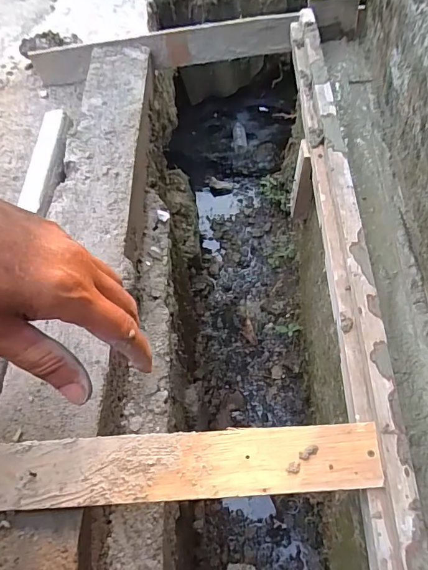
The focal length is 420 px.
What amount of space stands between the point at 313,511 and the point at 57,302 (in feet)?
2.79

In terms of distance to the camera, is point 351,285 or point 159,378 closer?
point 351,285

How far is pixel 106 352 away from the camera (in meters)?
0.59

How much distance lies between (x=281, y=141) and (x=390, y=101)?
2.909ft

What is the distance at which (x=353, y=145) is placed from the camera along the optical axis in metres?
0.79

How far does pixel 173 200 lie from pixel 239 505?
78.6cm

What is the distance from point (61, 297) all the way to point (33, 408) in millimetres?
385

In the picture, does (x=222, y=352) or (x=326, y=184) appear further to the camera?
(x=222, y=352)

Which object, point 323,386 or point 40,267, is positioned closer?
point 40,267

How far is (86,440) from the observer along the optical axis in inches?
19.73

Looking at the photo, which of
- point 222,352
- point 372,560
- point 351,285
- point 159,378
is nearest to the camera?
point 372,560

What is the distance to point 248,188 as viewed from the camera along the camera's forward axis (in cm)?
153.1

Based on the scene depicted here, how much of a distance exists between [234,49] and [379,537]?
1018mm

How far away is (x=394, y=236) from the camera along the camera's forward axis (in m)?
0.65

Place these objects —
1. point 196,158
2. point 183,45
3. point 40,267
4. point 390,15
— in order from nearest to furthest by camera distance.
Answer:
point 40,267
point 390,15
point 183,45
point 196,158

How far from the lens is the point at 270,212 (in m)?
1.44

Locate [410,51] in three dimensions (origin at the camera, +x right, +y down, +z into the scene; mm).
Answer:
(313, -365, 692)

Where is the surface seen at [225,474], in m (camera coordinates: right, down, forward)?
(0.013, 0.217, 0.456)

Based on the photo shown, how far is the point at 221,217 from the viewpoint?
146.0 centimetres

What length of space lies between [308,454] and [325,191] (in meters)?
0.42

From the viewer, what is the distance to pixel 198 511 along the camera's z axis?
859mm

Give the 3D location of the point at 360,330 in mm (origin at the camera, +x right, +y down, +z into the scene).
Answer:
(195, 62, 539)

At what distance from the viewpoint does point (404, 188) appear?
0.70 meters
